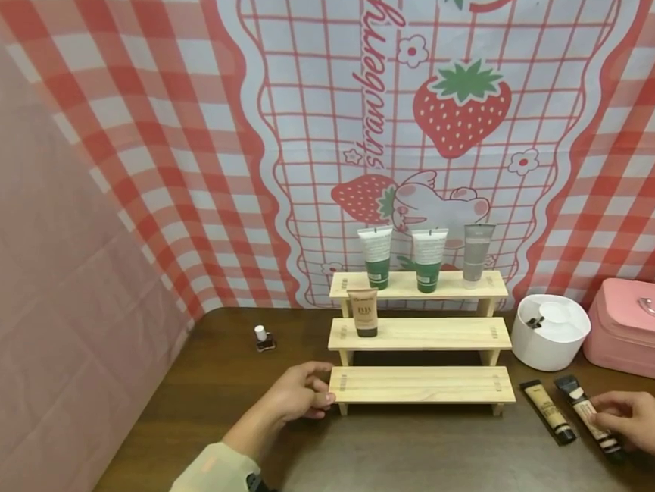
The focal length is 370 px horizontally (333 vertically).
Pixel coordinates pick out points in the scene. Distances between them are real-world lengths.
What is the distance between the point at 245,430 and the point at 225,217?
363 mm

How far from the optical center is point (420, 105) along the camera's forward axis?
446mm

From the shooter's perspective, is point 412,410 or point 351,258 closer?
point 412,410

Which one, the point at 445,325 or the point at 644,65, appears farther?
the point at 445,325

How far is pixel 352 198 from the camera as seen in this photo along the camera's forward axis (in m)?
0.577

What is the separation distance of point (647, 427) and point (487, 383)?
0.211 metres

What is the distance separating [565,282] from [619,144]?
1.015ft

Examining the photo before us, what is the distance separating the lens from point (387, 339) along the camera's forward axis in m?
0.587

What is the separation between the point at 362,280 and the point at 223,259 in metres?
0.276

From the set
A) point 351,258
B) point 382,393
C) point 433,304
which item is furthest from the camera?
point 433,304

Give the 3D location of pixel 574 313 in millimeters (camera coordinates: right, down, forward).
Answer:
(425, 130, 571)

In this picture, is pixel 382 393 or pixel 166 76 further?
pixel 382 393

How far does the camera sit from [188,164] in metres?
0.591

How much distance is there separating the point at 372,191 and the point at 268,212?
181 mm

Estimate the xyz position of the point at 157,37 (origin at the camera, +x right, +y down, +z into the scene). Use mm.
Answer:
(-189, -262, 454)

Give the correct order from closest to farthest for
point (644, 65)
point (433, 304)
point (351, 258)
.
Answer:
point (644, 65)
point (351, 258)
point (433, 304)

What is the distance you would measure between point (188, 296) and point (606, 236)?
2.610 ft

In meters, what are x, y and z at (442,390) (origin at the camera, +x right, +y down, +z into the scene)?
(0.183, 0.256, 0.558)

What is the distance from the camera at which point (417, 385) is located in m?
0.571

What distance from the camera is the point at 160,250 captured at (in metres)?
0.678

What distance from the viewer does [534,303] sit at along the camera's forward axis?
0.603m

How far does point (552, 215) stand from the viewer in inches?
22.20

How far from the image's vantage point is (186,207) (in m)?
0.660
